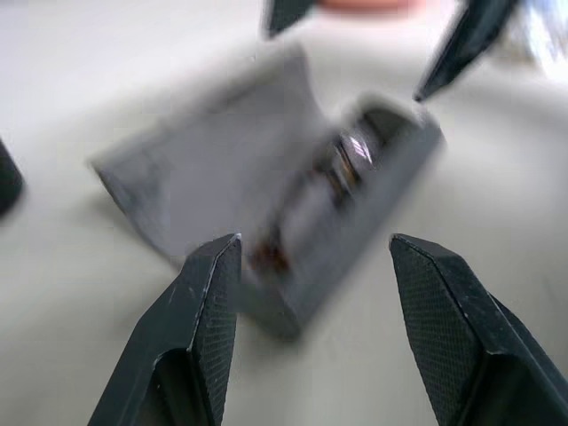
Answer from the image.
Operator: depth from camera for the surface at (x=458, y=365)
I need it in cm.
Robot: I'd say 6.5 cm.
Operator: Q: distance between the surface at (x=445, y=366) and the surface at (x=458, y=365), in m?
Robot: It's about 0.005 m.
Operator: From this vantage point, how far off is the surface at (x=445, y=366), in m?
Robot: Roughly 0.070 m from the viewpoint.
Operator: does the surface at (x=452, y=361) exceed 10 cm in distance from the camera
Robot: No.
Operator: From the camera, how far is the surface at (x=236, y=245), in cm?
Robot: Its depth is about 10.5 cm.
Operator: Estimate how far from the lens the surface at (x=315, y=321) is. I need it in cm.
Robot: Estimated at 14.0 cm.
